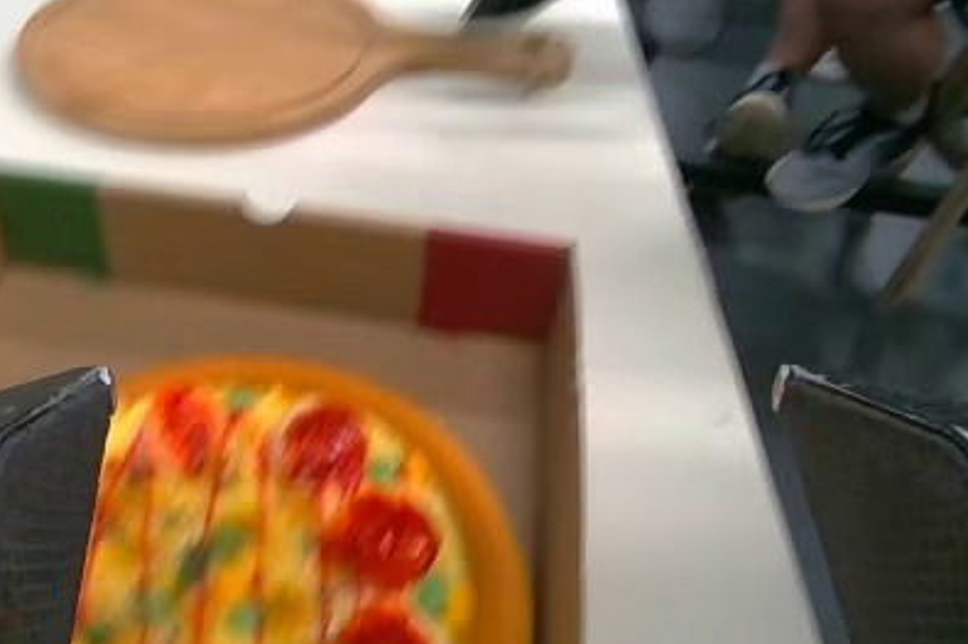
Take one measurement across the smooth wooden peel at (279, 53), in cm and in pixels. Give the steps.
True span ≈ 28.2 cm
Endpoints: (18, 53), (569, 53)
Apparent span = 569 - 18 = 551 px
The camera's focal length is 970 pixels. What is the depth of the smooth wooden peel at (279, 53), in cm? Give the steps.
Depth = focal length × true span / apparent span = 970 × 28.2 / 551 = 49.6 cm
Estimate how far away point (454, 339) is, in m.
0.358
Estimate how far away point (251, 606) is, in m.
0.256
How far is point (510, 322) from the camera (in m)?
0.352
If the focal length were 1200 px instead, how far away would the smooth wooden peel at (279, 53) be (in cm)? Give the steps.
Depth = focal length × true span / apparent span = 1200 × 28.2 / 551 = 61.4 cm
